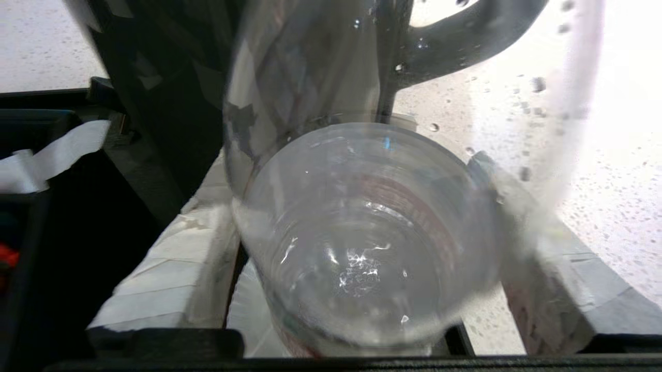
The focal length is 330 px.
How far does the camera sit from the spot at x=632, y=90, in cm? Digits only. 30.5
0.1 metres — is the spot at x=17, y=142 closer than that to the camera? No
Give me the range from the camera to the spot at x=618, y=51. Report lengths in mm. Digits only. 332
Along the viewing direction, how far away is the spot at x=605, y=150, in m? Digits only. 0.267
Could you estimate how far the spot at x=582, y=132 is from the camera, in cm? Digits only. 27.6
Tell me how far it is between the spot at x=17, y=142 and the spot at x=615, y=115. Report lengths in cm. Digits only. 41.4
